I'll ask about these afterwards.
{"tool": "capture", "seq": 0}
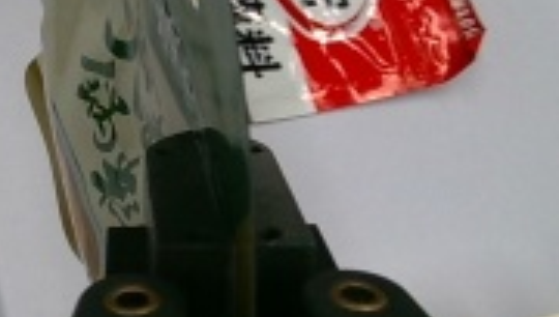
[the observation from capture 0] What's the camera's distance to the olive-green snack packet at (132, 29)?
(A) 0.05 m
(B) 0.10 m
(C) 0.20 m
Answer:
B
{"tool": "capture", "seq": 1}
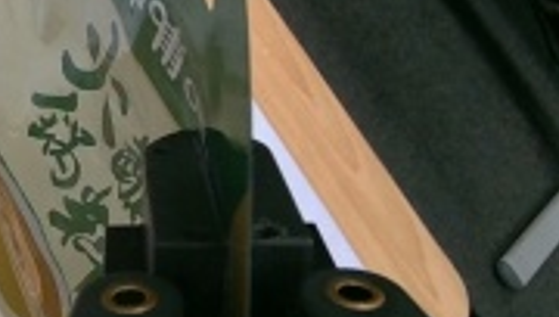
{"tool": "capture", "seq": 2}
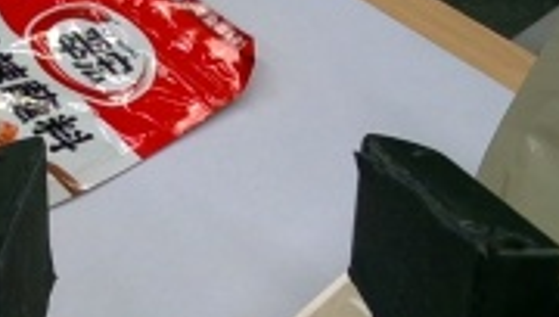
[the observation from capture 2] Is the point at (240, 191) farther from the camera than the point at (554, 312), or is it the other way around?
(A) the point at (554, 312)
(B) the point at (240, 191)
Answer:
B
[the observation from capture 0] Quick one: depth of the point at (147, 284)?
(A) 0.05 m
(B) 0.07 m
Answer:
B
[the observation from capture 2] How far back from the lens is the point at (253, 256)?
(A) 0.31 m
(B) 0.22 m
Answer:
A
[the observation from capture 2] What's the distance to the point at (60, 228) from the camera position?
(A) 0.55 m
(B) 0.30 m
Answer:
B
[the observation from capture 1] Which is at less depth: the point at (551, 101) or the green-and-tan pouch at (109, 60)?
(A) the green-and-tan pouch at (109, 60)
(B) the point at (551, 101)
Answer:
A
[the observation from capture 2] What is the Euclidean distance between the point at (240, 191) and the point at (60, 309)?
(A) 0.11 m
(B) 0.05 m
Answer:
A
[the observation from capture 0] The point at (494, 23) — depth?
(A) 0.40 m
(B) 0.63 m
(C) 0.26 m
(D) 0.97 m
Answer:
A
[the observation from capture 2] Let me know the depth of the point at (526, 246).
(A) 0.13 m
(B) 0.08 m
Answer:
B
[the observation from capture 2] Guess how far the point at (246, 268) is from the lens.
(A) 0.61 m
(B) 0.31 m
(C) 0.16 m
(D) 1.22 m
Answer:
B
